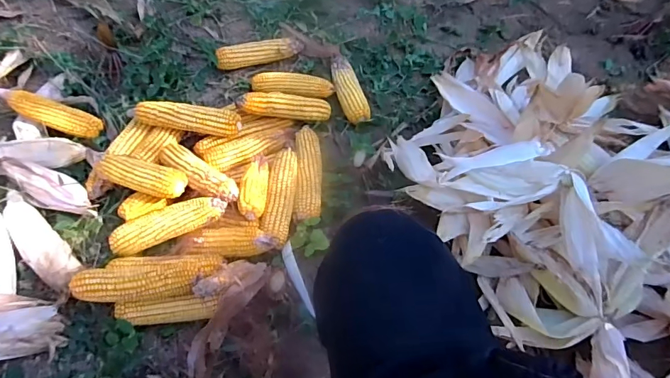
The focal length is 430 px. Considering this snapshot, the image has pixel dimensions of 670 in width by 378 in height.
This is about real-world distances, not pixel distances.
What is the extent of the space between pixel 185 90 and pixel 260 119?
20.9cm

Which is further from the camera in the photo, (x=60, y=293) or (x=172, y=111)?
(x=172, y=111)

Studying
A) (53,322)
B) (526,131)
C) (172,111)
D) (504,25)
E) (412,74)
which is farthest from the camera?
(504,25)

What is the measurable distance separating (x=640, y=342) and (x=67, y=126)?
3.670 ft

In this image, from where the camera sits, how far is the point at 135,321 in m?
0.684

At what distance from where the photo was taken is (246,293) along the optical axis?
68.1 cm

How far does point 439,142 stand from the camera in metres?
0.832

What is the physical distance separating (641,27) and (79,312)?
4.846ft

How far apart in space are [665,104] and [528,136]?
0.523 meters

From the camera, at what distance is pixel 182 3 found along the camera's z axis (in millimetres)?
1116

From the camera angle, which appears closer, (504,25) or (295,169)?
(295,169)

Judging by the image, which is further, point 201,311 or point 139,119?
point 139,119

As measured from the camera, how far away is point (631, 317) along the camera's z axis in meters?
0.735

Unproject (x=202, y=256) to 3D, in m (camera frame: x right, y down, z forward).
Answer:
(-0.221, 0.112, 0.724)

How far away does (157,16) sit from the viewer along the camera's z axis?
1069 mm

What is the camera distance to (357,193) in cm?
83.6

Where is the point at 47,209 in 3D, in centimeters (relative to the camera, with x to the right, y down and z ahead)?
(-51.7, 3.8, 78.1)

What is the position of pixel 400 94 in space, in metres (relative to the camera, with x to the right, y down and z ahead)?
(0.153, -0.220, 1.013)

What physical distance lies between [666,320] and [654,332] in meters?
0.028

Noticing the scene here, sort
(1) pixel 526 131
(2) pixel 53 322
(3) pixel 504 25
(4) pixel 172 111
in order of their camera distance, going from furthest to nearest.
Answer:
(3) pixel 504 25
(4) pixel 172 111
(1) pixel 526 131
(2) pixel 53 322

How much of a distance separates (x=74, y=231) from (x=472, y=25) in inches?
41.59

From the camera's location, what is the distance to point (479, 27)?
1166 mm

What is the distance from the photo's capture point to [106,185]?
0.808m
